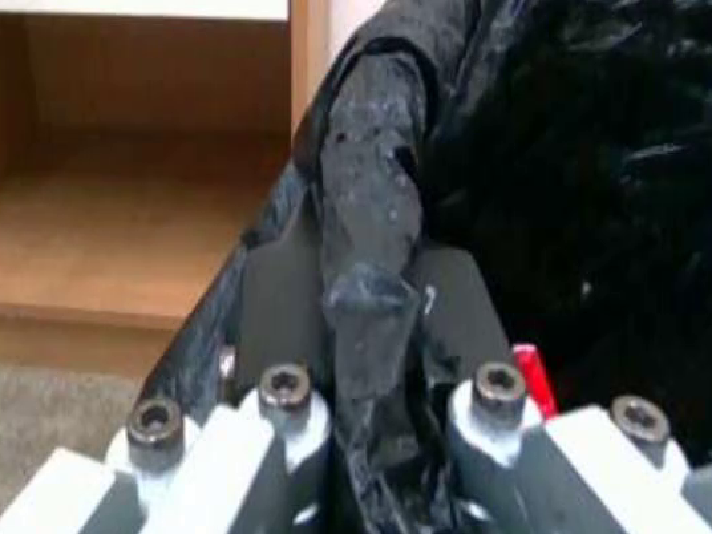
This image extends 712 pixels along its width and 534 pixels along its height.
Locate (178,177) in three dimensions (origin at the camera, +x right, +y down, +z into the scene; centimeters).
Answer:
(-20.4, -7.7, 72.5)

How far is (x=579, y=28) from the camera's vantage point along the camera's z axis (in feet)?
0.597

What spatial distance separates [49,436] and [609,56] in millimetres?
526

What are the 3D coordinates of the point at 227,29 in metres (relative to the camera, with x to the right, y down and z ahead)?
(-0.154, -0.212, 0.757)

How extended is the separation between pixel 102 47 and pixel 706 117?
0.727 metres

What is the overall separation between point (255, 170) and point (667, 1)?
1.974 feet

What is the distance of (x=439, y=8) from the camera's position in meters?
0.154

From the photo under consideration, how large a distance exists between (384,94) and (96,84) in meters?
0.748

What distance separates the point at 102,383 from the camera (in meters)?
0.599

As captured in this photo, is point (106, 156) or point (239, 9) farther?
point (106, 156)

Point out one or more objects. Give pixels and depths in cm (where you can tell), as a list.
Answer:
- nightstand [51,1]: 44.8 cm
- trash bin [662,199]

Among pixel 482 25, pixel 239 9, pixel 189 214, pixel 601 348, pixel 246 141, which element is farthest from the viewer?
pixel 246 141

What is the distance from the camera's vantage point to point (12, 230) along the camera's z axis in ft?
2.091

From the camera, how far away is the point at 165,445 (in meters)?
0.088

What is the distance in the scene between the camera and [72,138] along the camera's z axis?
77.4cm

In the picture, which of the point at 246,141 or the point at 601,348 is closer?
the point at 601,348

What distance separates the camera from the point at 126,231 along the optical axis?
65.1 cm

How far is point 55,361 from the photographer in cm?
60.1
